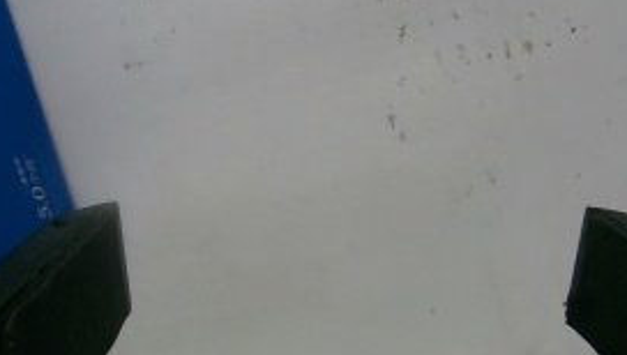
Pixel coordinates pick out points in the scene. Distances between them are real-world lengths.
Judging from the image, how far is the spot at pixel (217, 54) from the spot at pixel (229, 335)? Around 15.8 cm.
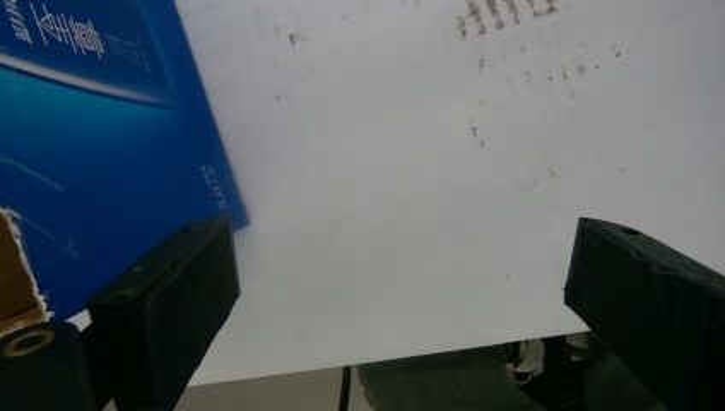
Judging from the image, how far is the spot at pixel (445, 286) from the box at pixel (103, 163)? Around 23.1 cm.
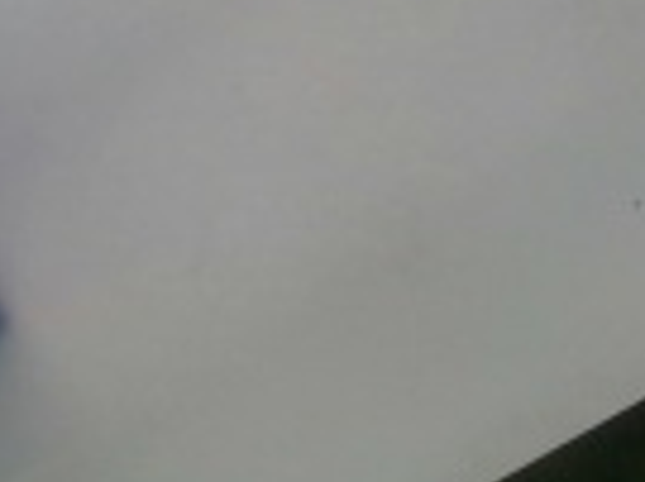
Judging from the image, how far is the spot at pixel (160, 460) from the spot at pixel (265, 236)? Around 8.8 cm.
